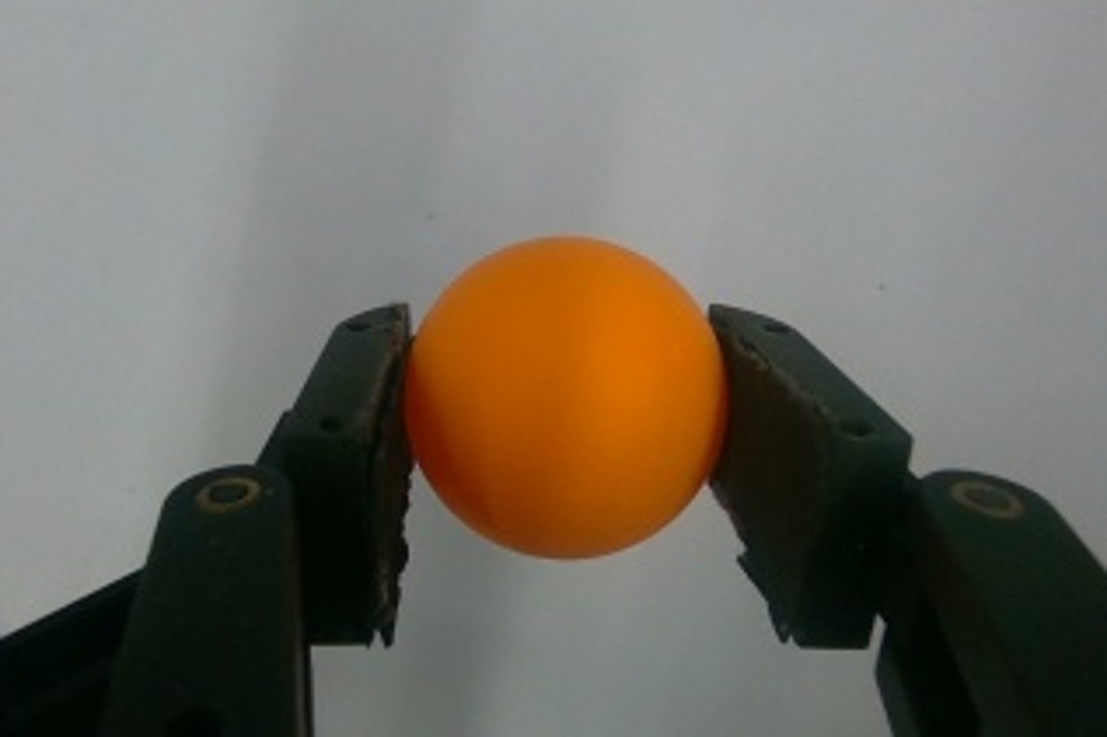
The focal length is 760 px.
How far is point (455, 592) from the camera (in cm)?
22.2
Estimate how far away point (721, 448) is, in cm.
8.8
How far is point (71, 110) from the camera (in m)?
0.25
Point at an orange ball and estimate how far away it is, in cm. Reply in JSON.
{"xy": [567, 389], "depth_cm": 7.4}
